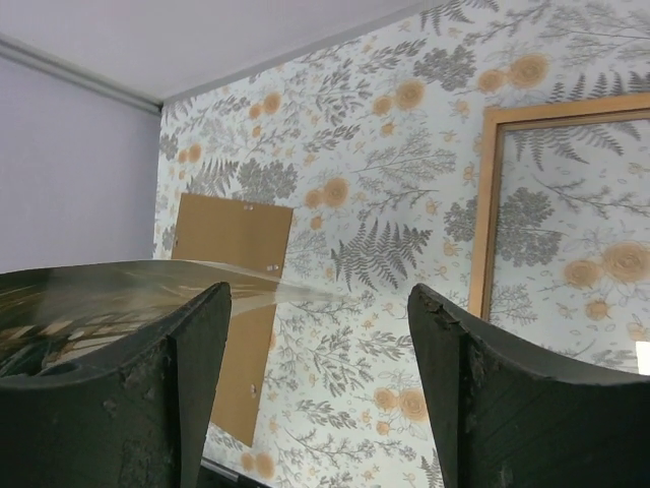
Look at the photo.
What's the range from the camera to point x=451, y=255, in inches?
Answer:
19.5 in
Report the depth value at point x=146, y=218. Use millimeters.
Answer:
926 mm
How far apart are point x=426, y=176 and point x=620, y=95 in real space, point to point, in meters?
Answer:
0.216 m
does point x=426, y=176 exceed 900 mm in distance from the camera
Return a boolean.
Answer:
false
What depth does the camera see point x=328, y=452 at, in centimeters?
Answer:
57.4 cm
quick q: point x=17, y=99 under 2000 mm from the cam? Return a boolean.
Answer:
true
